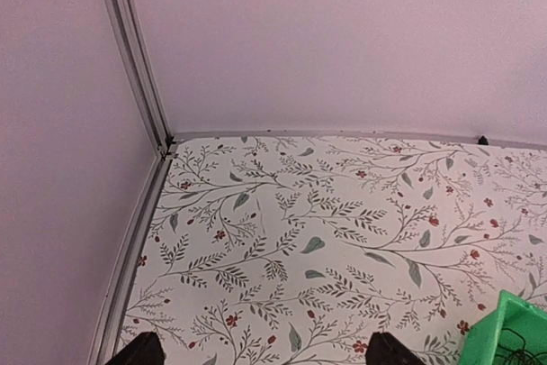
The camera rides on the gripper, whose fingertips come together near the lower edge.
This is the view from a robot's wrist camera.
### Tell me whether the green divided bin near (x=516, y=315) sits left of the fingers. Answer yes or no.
no

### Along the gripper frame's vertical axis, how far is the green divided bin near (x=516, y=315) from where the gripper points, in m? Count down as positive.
0.115

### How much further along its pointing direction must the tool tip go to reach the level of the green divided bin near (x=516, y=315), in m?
0.083

